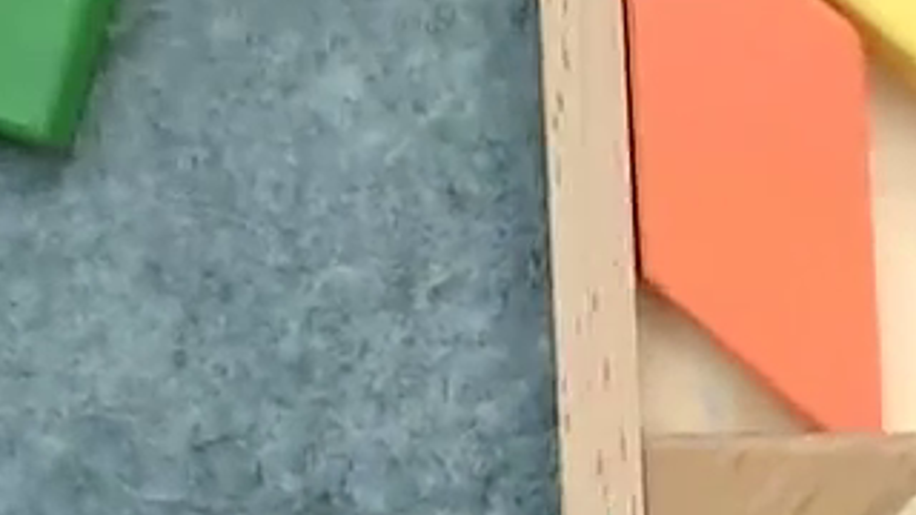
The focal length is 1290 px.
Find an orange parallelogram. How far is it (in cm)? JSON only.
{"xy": [748, 141], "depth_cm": 14.5}
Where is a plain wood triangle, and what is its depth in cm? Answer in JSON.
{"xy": [765, 513], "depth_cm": 15.1}
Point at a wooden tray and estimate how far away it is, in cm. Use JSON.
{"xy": [585, 313], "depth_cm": 14.9}
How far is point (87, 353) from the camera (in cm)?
16.6
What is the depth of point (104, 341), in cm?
16.6
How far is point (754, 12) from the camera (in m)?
0.145
